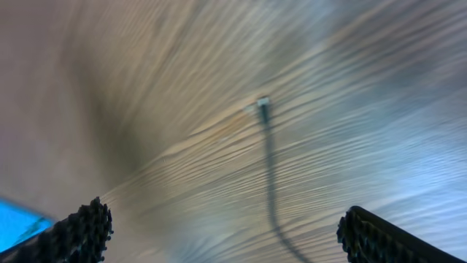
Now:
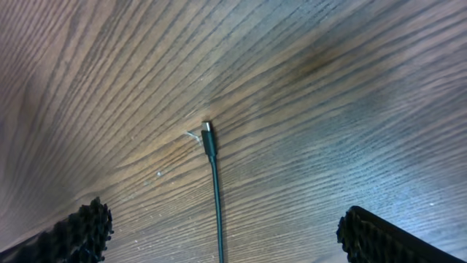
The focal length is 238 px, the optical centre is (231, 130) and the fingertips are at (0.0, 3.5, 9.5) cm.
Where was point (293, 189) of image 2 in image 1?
[332, 150]
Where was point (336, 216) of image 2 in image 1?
[365, 172]
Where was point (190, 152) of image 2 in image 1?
[247, 122]
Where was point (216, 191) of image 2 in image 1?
[268, 152]
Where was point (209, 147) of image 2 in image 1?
[261, 119]
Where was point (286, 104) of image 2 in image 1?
[327, 82]
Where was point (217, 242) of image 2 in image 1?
[267, 193]
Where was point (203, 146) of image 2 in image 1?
[257, 118]
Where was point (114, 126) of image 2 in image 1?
[186, 103]
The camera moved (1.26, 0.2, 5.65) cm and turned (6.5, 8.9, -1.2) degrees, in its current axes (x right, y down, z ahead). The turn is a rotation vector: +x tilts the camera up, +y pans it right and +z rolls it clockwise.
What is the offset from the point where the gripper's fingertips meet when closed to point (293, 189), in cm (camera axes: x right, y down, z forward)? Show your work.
Same point in image 1: (332, 150)
Lens distortion: small, but the parallax is too slight for a reliable depth
Depth ~ 18.7 cm
Right of the camera = (x - centre x) * depth / focal length = (293 - 231) * 18.7 / 238 = 4.9 cm
Down from the camera = (y - centre y) * depth / focal length = (189 - 130) * 18.7 / 238 = 4.6 cm
Offset = (right, down, depth) - fingertips = (4.9, 4.6, 18.7) - (0.0, 3.5, 9.5) = (4.9, 1.1, 9.2) cm
Would closing now pinch that exact spot? no
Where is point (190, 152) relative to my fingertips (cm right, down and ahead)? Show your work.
Same point in image 1: (247, 122)
Lens distortion: small
With the camera's turn undone = (247, 122) rotated by (-6.5, -8.9, 1.2) degrees = (210, 149)
Shift in x = 210 - 190 = 20 px
Pixels from centre = 210 - 231 = -21 px
Depth = (focal length * move right - pixels from centre * move ahead) / shift = (238 * 1.26 - (-21) * 5.65) / 20 = (299.88 - (-118.65)) / 20 = 418.53 / 20 = 20.9 cm
Right of the camera = (x - centre x) * depth / focal length = (190 - 231) * 20.9 / 238 = -3.6 cm
Down from the camera = (y - centre y) * depth / focal length = (152 - 130) * 20.9 / 238 = 1.9 cm
Offset = (right, down, depth) - fingertips = (-3.6, 1.9, 20.9) - (0.0, 3.5, 9.5) = (-3.6, -1.6, 11.4) cm
Would closing now pinch that exact spot? no
